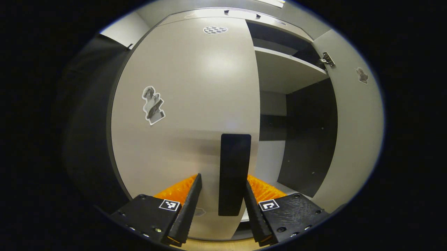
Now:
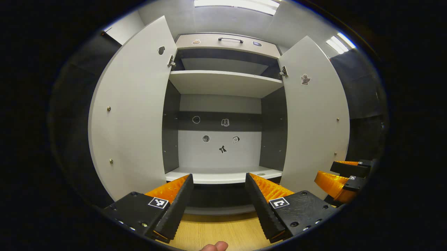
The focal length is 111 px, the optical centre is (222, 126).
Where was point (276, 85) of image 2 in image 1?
[317, 76]
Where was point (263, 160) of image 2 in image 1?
[282, 178]
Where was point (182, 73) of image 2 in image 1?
hidden
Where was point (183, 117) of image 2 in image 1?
hidden
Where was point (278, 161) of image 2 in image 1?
[305, 182]
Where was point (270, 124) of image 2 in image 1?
[298, 130]
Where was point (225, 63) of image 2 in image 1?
hidden
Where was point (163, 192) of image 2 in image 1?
on the gripper
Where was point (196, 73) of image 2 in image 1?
hidden
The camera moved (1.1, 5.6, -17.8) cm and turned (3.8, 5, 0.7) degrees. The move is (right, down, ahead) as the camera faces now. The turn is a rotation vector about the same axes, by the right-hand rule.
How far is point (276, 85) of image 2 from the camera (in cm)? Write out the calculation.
In image 1: (317, 76)
Lens distortion: too large to triangulate
Depth ≈ 42.9 cm
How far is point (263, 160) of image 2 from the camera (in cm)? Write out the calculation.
In image 1: (282, 178)
Lens distortion: too large to triangulate
Depth ≈ 60.3 cm
